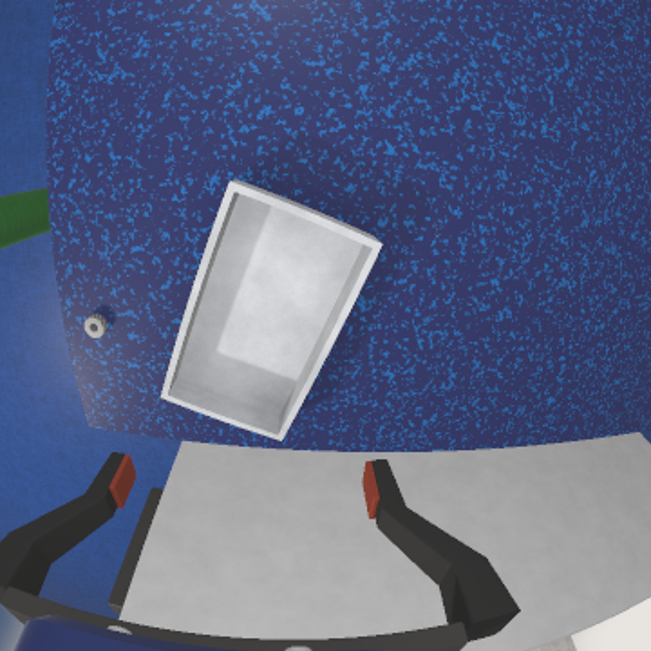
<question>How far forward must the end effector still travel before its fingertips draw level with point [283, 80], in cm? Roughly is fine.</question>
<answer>23</answer>
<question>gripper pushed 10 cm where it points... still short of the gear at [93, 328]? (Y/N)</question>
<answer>Y</answer>
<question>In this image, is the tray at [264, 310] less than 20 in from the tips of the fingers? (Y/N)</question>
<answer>Y</answer>
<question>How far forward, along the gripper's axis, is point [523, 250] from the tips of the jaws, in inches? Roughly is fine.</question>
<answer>9</answer>
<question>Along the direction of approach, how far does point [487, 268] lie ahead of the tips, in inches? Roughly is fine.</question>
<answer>9</answer>
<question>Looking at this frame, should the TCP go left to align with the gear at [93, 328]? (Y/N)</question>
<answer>Y</answer>
